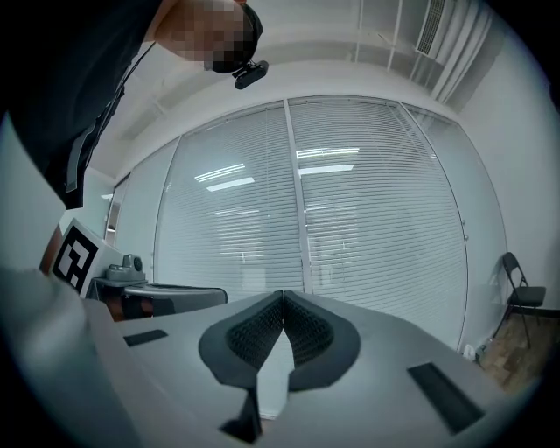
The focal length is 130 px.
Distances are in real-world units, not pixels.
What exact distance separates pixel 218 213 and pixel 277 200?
341 mm

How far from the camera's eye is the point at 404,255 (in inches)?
19.20

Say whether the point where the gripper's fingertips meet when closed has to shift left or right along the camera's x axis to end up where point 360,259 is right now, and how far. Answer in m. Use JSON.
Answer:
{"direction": "right", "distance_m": 0.346}

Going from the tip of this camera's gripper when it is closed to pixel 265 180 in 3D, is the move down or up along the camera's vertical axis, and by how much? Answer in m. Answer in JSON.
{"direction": "up", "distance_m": 0.295}

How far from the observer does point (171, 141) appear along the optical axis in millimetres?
996

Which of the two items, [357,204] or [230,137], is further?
[230,137]

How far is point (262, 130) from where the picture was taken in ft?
2.566

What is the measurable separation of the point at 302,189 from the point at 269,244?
31.4cm

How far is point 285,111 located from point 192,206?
3.070 feet

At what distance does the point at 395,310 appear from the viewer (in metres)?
0.440

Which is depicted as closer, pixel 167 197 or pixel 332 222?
pixel 332 222

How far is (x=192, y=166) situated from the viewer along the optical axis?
2.693 feet

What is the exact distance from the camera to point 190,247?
0.674m

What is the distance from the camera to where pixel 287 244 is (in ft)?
1.941

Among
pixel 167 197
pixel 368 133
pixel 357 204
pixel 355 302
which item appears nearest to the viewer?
pixel 355 302

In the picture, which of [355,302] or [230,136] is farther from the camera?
[230,136]

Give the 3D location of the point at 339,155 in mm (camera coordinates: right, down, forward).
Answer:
(311, -391, 650)

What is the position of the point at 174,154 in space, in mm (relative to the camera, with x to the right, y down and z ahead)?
(-1000, -653, 918)

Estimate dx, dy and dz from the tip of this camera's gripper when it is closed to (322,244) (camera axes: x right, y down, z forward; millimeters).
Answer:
(177, 31, 460)

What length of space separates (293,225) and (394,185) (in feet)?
1.914

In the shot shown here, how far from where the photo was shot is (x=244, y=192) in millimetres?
688

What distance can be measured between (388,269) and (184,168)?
1.453 meters

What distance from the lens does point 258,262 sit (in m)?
0.594

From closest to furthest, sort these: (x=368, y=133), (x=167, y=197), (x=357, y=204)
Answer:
(x=357, y=204) → (x=368, y=133) → (x=167, y=197)

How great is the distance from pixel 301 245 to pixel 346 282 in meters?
0.255

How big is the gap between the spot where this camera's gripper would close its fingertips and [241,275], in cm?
55.5

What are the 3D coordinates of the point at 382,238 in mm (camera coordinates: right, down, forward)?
(456, 59, 525)
